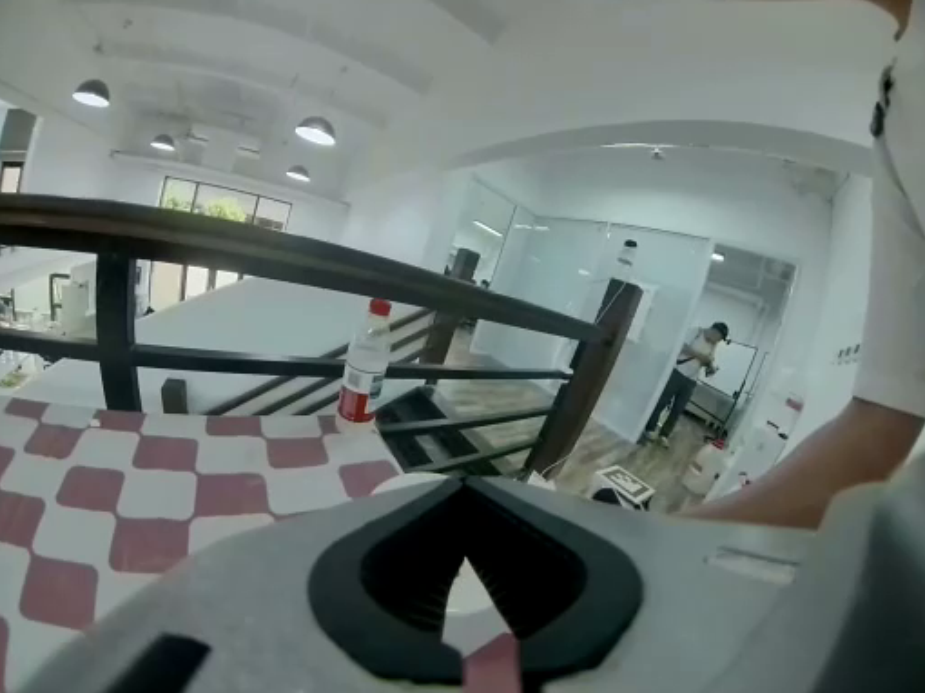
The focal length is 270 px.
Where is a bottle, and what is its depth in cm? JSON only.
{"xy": [361, 365], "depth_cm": 40.9}
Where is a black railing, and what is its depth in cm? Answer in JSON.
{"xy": [229, 249], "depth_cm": 33.9}
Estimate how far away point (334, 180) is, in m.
4.91
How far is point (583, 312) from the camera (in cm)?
354.1
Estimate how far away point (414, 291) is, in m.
0.56
